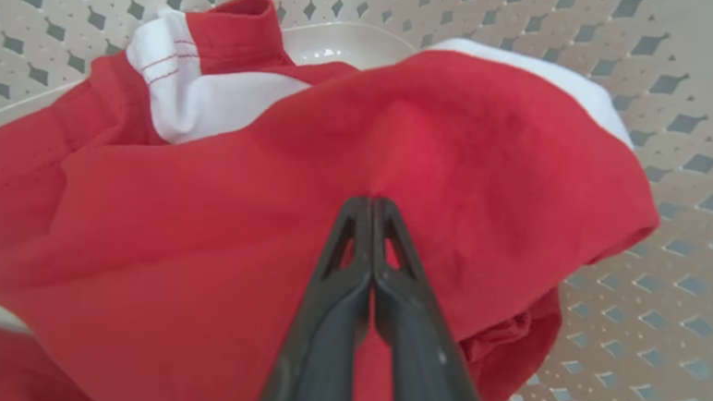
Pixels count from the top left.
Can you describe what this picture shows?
A dark gripper points at a crumpled red and white piece of fabric lying in a pale basket with patterned holes.
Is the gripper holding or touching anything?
Its closed tips are over the red fabric and may be touching it, but it's hard to tell whether they are gripping any.
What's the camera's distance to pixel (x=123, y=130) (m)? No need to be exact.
~0.16 m
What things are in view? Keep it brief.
Red and white fabric, a pale perforated basket, a dark gripper
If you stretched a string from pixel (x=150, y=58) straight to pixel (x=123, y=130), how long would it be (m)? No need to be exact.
~0.03 m
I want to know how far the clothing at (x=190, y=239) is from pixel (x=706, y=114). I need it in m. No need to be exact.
~0.15 m
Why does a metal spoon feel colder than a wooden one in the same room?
Metal conducts heat away from your hand faster than wood does.
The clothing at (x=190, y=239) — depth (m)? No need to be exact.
~0.13 m
